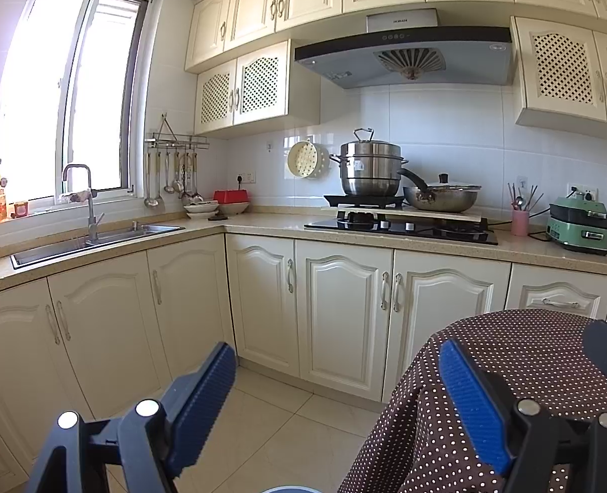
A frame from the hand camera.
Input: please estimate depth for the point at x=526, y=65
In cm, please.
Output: 81.4 cm
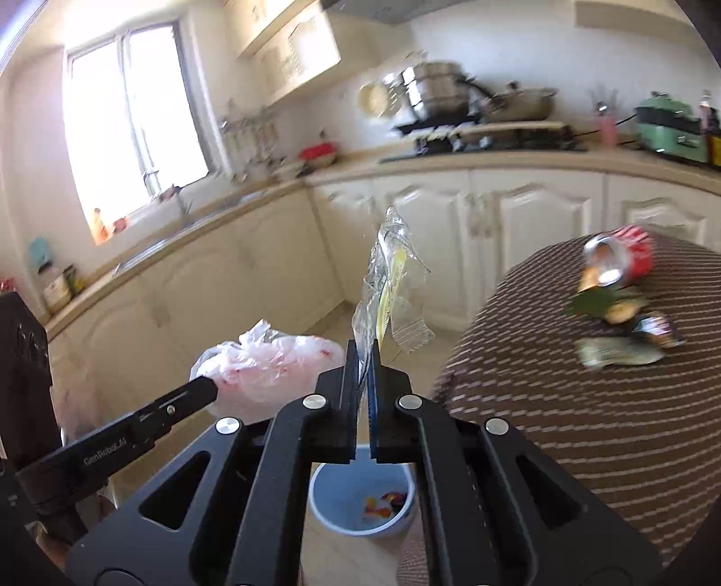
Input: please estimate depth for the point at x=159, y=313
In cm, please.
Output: 85.5 cm
